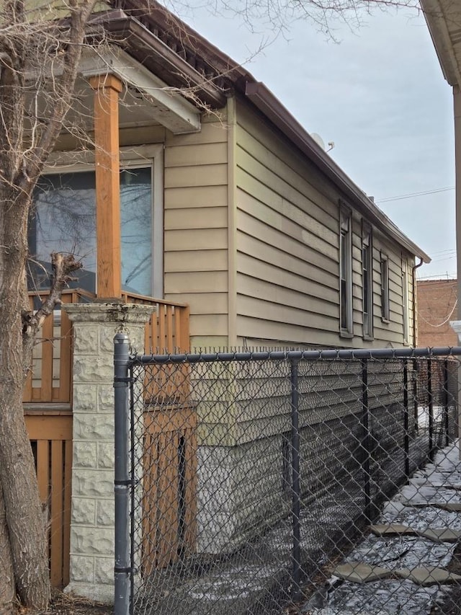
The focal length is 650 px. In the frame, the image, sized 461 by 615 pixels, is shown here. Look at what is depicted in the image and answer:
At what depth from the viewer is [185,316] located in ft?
20.3

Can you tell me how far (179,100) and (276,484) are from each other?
372cm

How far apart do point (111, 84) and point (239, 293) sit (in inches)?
89.6

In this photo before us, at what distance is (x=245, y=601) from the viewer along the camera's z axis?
399 cm

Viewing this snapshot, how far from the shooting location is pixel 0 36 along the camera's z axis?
3.96m

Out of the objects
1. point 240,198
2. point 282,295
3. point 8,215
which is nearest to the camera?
point 8,215

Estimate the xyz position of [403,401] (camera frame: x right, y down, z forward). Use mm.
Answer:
(2056, 1120, 7719)

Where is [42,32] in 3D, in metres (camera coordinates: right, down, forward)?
(-1.22, -1.78, 4.21)

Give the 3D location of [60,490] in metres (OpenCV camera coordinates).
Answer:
(-1.28, 1.38, 4.90)

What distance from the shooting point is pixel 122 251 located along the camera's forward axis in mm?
6766

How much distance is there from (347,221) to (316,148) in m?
2.87

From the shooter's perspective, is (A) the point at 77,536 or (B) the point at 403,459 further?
(B) the point at 403,459

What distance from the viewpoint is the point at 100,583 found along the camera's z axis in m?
4.40

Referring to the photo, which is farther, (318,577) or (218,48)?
(218,48)

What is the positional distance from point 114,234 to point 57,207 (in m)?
2.35

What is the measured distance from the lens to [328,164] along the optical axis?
8734 mm

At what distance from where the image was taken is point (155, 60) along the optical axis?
539 cm

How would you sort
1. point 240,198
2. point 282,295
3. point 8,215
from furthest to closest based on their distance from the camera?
point 282,295
point 240,198
point 8,215

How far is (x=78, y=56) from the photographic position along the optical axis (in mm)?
4293

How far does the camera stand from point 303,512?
502 centimetres

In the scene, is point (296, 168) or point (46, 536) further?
point (296, 168)

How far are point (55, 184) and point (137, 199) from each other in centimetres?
102

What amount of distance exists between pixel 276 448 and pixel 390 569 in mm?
2163
